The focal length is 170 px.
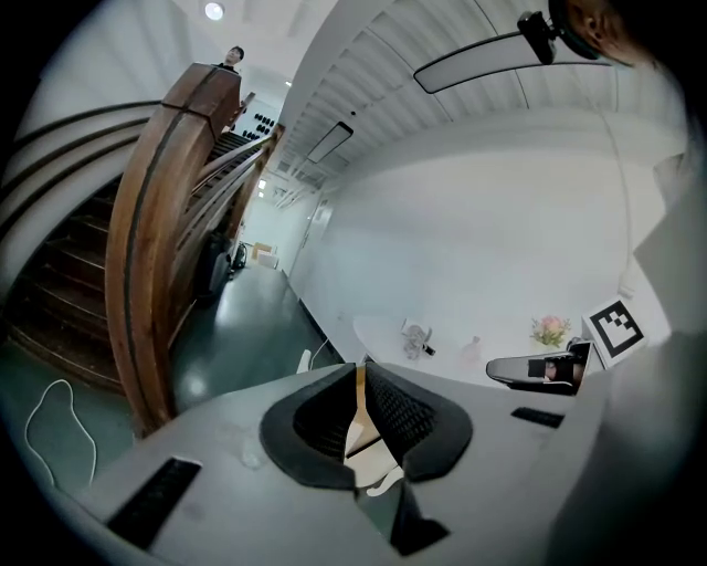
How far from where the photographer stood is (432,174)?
1154mm

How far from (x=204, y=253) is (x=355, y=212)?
5.372 feet

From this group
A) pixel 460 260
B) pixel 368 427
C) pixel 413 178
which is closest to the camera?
pixel 368 427

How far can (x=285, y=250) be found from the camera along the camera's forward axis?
14.115 feet

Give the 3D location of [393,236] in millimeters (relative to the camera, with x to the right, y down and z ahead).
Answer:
(302, -385, 1340)

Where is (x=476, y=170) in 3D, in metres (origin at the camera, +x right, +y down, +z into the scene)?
(0.804, -0.755, 0.860)

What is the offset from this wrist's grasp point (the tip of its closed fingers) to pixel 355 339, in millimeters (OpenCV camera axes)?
(-27, 437, 1267)

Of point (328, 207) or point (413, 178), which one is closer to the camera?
point (413, 178)

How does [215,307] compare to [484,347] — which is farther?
[215,307]

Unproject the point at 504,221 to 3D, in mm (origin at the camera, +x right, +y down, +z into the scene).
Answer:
(793, -329, 700)

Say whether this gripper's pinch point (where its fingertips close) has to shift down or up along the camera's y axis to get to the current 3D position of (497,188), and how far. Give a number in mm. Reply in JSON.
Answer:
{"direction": "up", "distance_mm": 613}

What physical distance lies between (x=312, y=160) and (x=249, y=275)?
2316 millimetres

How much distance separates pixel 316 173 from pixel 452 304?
359.6cm

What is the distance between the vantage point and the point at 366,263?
4.995ft

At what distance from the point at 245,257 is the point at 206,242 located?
231.8 cm

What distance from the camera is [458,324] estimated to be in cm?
79.3

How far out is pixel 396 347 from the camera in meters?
0.493

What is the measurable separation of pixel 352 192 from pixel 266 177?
323.4cm

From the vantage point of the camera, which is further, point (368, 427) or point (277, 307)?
point (277, 307)

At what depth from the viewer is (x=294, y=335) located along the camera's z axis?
1637 millimetres

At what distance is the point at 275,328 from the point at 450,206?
1880 mm

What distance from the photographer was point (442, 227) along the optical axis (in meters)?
1.006

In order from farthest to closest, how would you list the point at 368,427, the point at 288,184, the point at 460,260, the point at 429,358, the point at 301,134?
the point at 288,184 > the point at 301,134 > the point at 460,260 > the point at 429,358 > the point at 368,427

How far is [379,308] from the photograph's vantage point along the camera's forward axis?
1260 millimetres

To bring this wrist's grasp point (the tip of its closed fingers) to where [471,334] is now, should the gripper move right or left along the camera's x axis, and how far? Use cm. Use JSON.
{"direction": "right", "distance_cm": 56.8}

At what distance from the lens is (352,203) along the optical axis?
203.0cm

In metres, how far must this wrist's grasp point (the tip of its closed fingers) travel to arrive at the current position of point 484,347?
0.857
